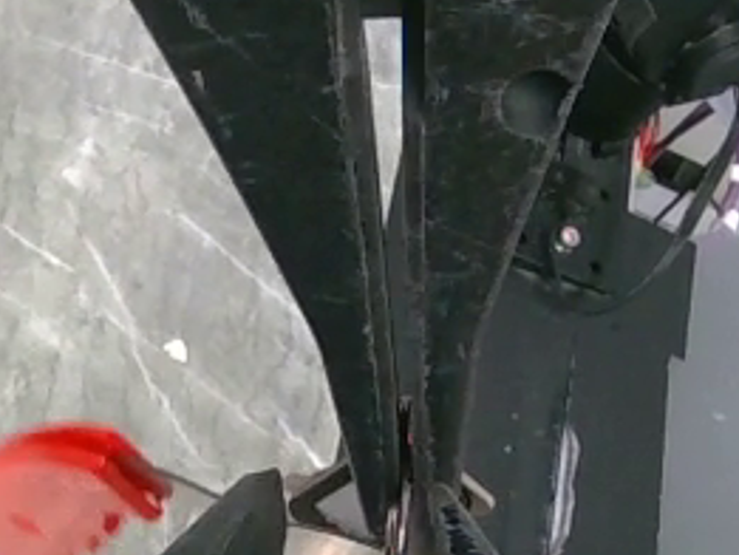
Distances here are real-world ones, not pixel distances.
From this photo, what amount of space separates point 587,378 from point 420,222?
38.8 cm

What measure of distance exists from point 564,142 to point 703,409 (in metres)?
0.142

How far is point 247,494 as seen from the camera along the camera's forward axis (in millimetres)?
138

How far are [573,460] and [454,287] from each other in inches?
14.38

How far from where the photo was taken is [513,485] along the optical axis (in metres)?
0.463

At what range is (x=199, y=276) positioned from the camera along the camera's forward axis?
0.448 metres

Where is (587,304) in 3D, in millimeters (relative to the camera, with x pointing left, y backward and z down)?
(-101, -511, 13)

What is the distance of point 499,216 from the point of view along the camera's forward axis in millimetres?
123

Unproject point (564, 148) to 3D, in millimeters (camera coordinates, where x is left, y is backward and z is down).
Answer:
(-92, -529, -60)

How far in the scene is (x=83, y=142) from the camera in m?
0.450

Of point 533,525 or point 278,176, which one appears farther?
point 533,525

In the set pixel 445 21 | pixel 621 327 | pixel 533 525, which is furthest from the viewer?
pixel 621 327

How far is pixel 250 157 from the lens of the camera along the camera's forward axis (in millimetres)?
117

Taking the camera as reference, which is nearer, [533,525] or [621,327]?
[533,525]

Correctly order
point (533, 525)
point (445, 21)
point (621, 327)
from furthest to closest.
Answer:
point (621, 327) > point (533, 525) > point (445, 21)

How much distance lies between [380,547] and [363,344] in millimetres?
45

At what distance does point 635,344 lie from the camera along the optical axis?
20.28 inches

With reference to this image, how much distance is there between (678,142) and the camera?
577 millimetres

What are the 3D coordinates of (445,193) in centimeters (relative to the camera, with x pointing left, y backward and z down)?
(-0.8, -12.1, -0.9)

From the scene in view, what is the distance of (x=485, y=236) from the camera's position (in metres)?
0.125

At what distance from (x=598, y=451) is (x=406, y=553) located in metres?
0.339

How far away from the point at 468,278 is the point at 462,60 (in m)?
0.030
